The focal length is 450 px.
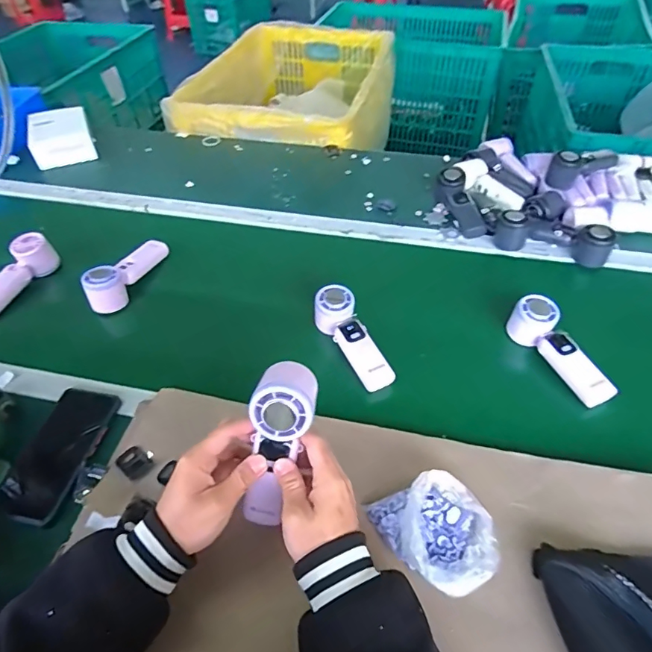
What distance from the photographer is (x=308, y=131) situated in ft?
3.437

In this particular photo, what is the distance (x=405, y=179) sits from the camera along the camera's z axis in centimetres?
97.2

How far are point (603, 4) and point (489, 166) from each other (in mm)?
1433

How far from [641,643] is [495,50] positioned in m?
1.516

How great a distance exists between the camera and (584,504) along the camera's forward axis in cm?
48.7

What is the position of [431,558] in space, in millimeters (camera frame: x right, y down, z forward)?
(101, 222, 434)

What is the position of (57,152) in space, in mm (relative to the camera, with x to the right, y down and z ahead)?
(-590, -382, 1001)

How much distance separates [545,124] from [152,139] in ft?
3.803

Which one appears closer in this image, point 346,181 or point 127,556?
point 127,556

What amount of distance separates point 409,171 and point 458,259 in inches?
11.35

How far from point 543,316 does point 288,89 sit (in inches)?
53.02

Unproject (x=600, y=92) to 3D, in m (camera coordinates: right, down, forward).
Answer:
(0.855, -0.729, 1.419)

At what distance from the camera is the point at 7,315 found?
76.8cm

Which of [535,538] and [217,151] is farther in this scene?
[217,151]

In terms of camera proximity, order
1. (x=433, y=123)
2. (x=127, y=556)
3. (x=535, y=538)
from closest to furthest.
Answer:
(x=127, y=556), (x=535, y=538), (x=433, y=123)

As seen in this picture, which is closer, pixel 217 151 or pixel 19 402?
pixel 19 402

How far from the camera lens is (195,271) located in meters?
0.781

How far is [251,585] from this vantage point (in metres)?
0.439

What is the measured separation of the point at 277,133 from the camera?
106.5 cm

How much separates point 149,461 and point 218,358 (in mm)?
289

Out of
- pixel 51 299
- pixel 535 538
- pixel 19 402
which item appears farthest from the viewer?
pixel 51 299

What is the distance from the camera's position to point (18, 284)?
73.0cm

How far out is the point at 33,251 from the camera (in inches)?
29.14
